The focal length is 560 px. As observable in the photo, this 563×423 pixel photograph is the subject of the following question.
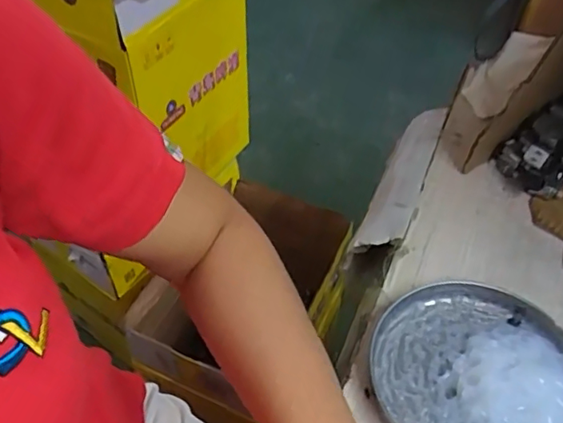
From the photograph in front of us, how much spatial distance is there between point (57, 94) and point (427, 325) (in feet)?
1.00

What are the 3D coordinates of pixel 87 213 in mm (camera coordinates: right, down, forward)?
(-90, 1, 259)

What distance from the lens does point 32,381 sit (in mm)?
228

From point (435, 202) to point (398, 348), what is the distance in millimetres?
153

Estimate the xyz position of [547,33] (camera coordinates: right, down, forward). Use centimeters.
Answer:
(22.4, -14.9, 47.8)

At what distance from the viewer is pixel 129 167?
0.872 ft

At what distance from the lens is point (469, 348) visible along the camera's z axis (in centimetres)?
38.9

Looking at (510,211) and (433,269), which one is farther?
(510,211)

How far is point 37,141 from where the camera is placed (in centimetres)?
22.1

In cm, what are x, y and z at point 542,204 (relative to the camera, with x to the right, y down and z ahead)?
(23.5, -0.6, 50.3)

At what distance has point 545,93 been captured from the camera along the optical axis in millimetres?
477

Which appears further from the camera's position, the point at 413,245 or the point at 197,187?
the point at 413,245

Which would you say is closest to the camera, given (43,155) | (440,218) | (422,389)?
(43,155)

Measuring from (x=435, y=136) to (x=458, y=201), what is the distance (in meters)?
0.10

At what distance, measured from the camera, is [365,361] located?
0.39 m

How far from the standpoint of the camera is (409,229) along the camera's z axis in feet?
1.56

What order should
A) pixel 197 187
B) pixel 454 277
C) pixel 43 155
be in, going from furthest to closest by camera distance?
pixel 454 277 > pixel 197 187 > pixel 43 155

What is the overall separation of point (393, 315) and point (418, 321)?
0.02 meters

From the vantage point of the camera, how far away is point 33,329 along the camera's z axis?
0.741 ft

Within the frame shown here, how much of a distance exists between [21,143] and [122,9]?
0.43 metres

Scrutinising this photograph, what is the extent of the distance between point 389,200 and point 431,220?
43mm

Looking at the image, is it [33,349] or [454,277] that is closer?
[33,349]

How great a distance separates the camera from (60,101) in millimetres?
230
